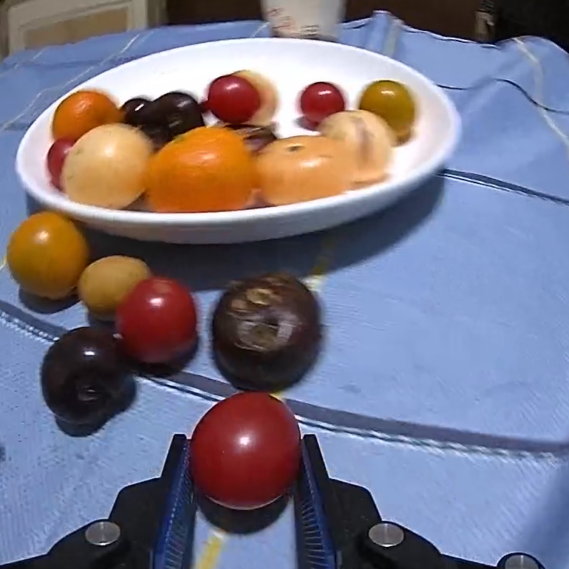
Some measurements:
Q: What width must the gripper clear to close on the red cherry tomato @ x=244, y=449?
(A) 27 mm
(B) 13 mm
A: (A) 27 mm
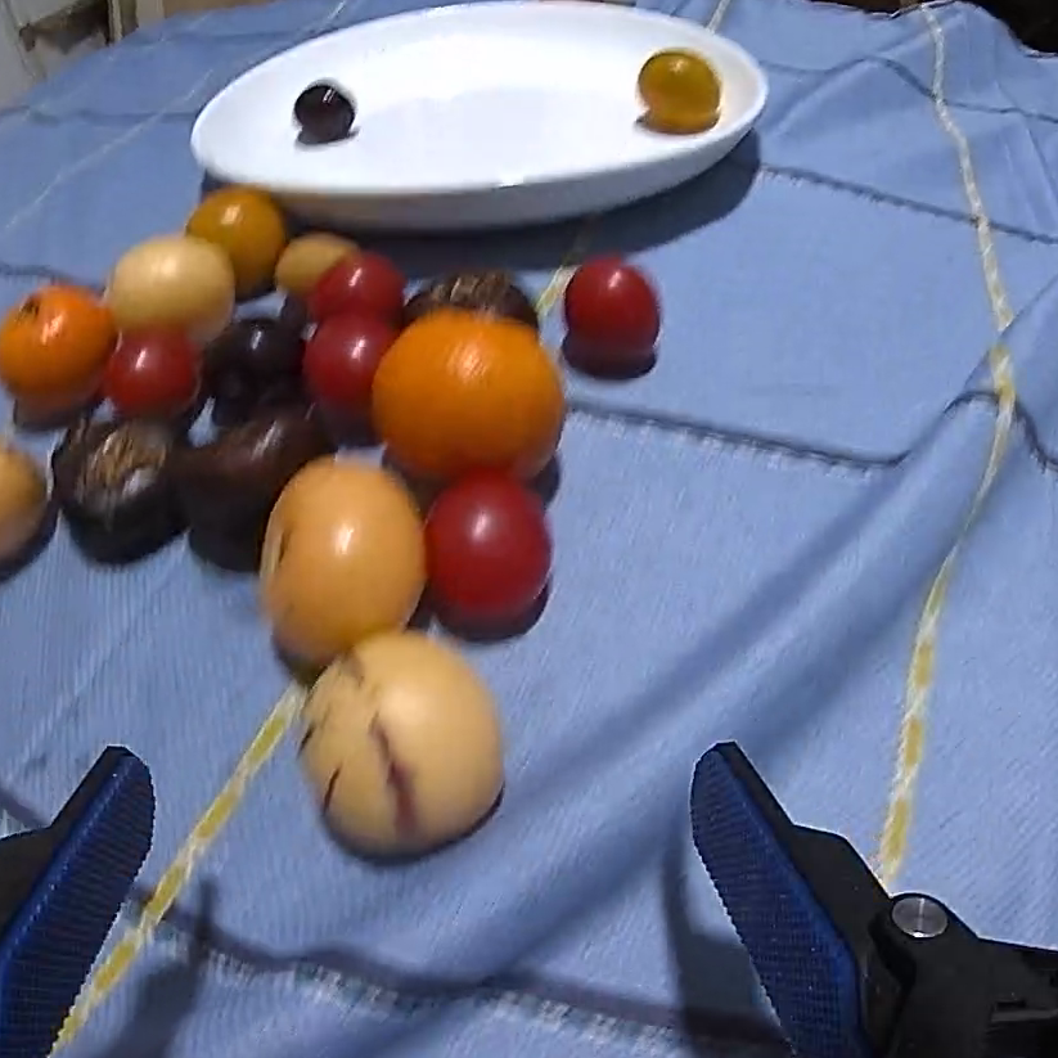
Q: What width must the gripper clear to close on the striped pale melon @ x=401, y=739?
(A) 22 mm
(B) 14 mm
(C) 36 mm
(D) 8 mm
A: (C) 36 mm
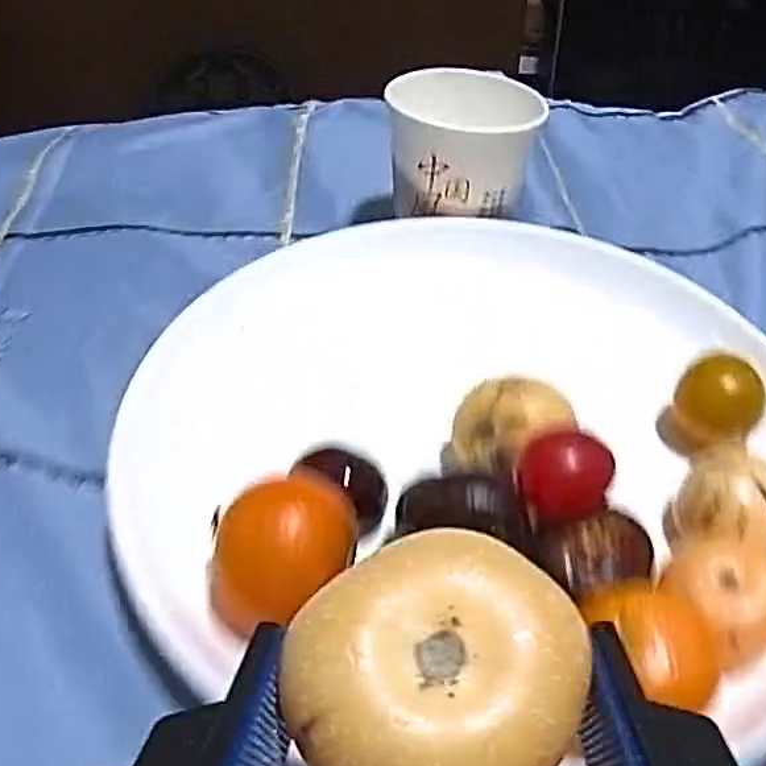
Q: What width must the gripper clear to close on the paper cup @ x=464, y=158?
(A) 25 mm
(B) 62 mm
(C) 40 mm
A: (B) 62 mm
